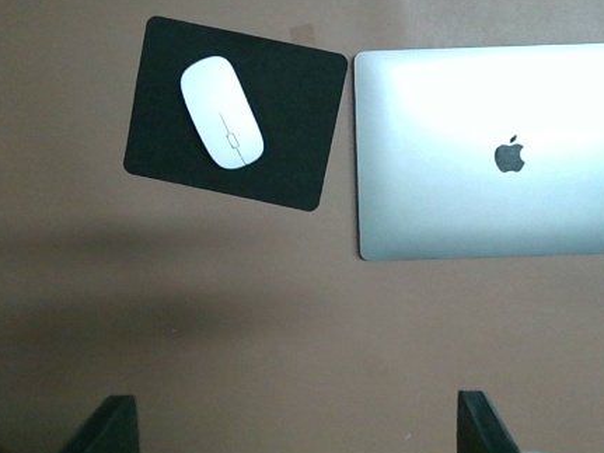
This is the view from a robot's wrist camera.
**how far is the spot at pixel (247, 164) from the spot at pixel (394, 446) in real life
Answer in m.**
Estimated: 0.343 m.

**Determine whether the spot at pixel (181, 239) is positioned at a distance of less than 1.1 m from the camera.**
yes

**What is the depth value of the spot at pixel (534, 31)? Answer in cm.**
I'd say 51.2 cm.

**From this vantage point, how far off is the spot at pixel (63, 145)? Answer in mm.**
570 mm.

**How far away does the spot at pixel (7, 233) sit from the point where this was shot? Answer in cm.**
Roughly 59.1 cm.

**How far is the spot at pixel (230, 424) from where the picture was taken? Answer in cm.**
Estimated at 60.8 cm.

